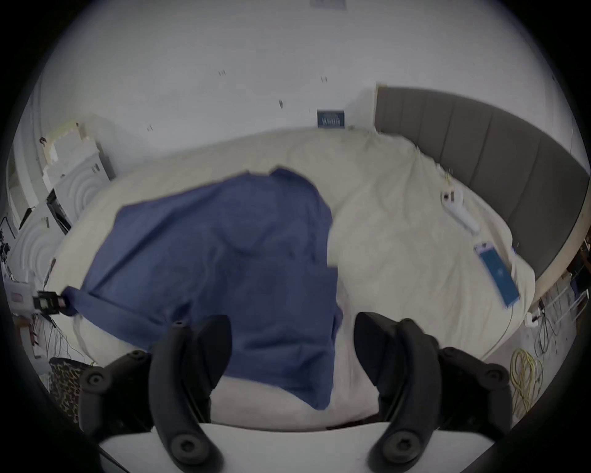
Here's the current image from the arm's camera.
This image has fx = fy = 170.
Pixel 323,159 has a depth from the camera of 498mm.
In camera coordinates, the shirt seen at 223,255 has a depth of 259mm.
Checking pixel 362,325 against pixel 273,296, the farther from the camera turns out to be pixel 273,296.
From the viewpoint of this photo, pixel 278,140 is 714mm away.
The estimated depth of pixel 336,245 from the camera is 268mm.
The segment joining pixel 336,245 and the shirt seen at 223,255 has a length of 177mm.
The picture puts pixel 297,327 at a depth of 174mm.
